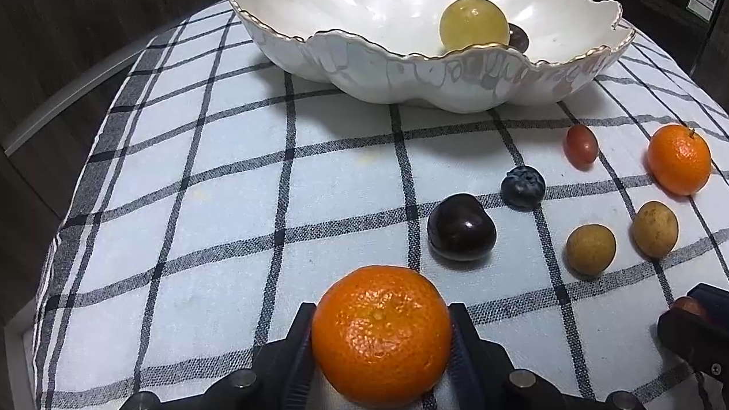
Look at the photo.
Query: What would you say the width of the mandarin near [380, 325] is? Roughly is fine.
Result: around 41 mm
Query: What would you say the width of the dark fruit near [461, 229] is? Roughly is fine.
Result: around 25 mm
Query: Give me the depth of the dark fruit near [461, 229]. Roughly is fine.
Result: around 132 mm
